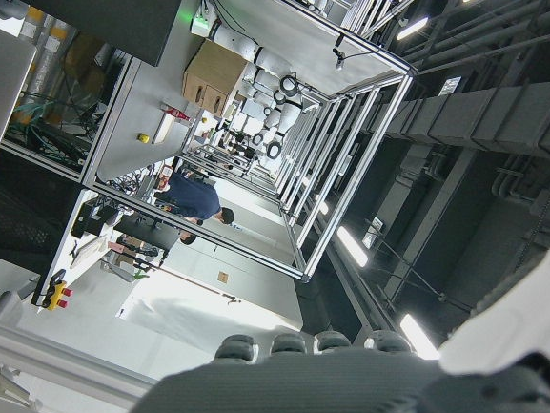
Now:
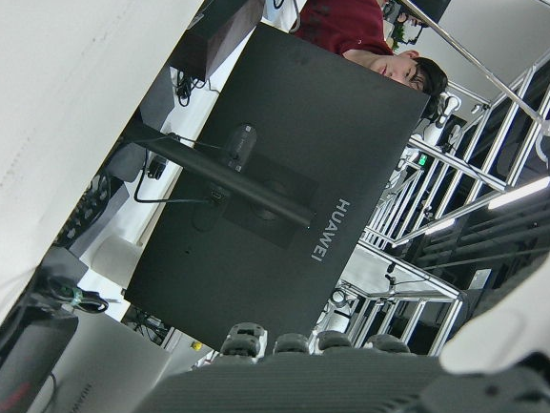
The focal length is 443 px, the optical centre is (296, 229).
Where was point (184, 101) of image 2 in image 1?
out of view
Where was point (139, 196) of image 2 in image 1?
out of view
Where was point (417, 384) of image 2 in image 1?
on the gripper
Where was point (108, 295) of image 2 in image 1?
out of view
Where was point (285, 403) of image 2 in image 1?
on the gripper
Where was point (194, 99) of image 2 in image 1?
out of view
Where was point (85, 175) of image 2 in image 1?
out of view
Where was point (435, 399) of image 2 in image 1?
on the gripper
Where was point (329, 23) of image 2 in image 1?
out of view
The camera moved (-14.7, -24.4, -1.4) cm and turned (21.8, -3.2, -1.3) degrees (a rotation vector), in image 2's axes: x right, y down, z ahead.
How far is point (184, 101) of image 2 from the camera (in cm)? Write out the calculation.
Match in image 1: out of view, so can't triangulate
Estimated depth ≈ 84.6 cm
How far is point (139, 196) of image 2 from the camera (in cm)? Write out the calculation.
Match in image 1: out of view, so can't triangulate
Estimated depth ≈ 89.7 cm
